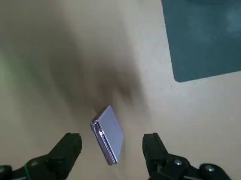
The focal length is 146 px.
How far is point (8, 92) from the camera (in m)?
0.31
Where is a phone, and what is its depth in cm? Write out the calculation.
Pixel: (111, 127)
Opposite edges: (99, 114), (119, 156)
Apparent size = √((119 - 99)² + (156 - 114)²) = 47 px
Physical size ≈ 7.5 cm
Distance = focal length × physical size / apparent size = 146 × 7.5 / 47 = 23.3 cm
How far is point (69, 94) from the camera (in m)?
0.29
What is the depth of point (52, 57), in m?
0.28
